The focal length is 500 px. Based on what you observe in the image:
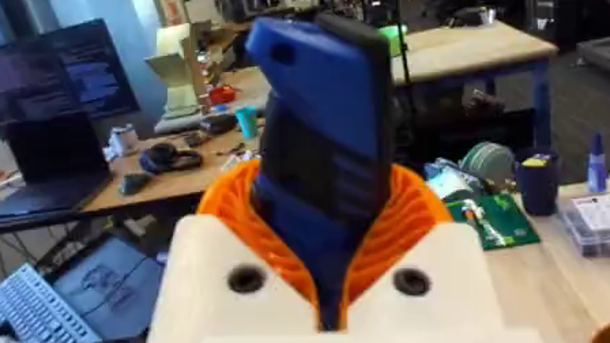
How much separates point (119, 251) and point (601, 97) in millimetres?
3397

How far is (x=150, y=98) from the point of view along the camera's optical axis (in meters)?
2.958

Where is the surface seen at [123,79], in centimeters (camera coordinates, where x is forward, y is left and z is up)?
(186.4, 68.0, 34.6)

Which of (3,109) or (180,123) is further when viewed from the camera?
(180,123)

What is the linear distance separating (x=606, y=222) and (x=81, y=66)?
175.5cm

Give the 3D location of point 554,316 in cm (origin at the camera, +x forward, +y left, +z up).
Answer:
(65.4, -32.7, -18.9)

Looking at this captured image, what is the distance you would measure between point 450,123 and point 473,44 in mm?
425

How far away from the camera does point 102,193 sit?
1.684 metres

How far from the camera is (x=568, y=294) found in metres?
0.683

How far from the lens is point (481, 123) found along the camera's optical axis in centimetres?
230.9

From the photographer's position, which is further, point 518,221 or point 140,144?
point 140,144

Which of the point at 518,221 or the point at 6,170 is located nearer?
the point at 518,221

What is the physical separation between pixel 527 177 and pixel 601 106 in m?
2.876

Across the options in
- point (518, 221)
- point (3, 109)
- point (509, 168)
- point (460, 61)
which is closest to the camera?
point (518, 221)

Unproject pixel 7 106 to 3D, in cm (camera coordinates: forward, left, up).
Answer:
(192.7, 114.4, 25.1)

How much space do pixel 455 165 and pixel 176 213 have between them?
34.25 inches

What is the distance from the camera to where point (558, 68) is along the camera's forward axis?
13.355 feet

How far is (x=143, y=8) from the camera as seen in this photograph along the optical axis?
3123mm

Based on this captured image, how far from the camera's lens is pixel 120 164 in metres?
1.895

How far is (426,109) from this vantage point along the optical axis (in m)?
2.603

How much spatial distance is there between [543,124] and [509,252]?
1605 millimetres

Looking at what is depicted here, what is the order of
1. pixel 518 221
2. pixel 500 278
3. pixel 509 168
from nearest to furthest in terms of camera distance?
pixel 500 278
pixel 518 221
pixel 509 168

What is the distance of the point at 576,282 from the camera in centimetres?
70.0
